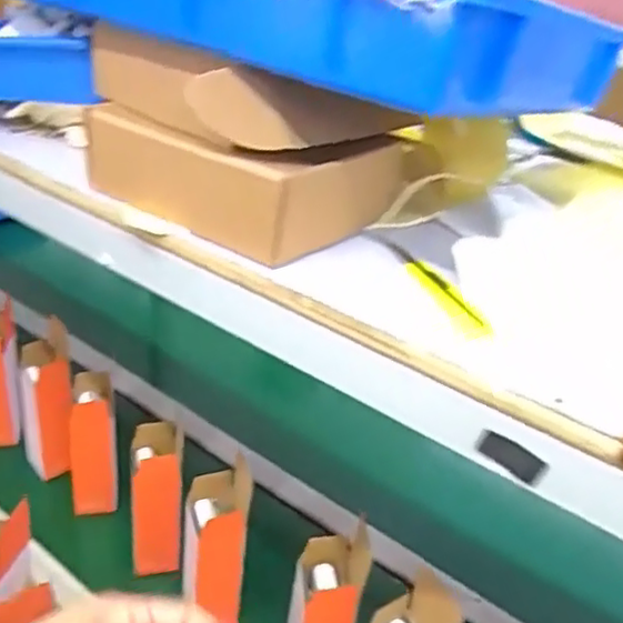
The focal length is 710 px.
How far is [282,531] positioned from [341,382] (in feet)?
1.74

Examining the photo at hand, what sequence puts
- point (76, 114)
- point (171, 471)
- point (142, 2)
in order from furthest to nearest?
1. point (171, 471)
2. point (76, 114)
3. point (142, 2)

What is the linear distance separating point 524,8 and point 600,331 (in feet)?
0.73

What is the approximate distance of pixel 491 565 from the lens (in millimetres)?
1032

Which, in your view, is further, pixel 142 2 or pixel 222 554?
pixel 222 554

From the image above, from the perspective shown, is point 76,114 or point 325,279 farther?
point 76,114

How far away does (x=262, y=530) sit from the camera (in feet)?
3.41

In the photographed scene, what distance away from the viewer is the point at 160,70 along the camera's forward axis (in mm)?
537

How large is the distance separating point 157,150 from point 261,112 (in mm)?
90

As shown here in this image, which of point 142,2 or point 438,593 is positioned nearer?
point 142,2

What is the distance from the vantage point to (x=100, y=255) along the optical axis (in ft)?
2.04

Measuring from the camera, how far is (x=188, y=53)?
0.50m

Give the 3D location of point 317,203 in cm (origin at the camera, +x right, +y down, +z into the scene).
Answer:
(0.3, -7.8, 52.0)

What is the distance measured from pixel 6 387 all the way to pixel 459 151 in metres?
0.77

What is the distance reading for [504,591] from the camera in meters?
1.01

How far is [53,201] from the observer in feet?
2.06

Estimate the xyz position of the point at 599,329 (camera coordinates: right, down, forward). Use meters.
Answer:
(0.197, 0.013, 0.503)

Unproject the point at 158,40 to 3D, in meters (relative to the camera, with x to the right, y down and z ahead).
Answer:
(-0.110, -0.193, 0.504)

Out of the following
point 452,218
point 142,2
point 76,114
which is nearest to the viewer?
point 142,2

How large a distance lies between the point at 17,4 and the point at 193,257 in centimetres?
34.7

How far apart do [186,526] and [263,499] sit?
257 millimetres

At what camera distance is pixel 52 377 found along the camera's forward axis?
99.9 centimetres

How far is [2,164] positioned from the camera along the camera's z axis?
25.64 inches
